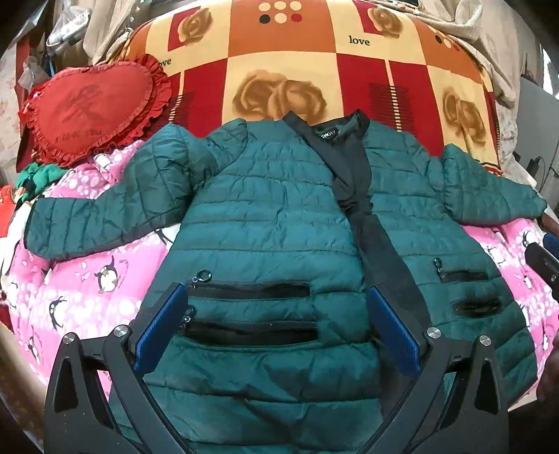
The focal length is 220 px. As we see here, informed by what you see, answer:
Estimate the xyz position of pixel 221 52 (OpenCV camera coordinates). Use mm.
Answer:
(-136, -436, 386)

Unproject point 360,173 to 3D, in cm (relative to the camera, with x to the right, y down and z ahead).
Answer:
(13.7, -9.2, 32.9)

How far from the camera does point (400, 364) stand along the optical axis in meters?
0.067

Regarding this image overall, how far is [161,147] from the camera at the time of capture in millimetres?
275

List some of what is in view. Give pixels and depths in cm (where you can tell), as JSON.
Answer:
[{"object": "dark green quilted jacket", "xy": [273, 223], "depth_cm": 24.4}, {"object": "red heart-shaped frilled pillow", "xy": [91, 108]}, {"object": "pink penguin blanket", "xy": [83, 290]}]

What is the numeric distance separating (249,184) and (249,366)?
238 mm

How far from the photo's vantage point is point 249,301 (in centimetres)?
17.5

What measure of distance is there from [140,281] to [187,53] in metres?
0.560

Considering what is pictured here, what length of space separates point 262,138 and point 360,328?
1.146 feet

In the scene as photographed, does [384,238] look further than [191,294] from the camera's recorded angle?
Yes

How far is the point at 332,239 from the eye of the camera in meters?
0.225

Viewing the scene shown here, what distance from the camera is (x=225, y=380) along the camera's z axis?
117mm

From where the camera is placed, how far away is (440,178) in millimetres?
314

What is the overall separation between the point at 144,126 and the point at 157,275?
419 millimetres

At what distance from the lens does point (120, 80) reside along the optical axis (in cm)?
34.3

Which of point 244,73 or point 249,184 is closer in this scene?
point 249,184

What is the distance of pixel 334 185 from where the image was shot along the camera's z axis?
0.321 meters
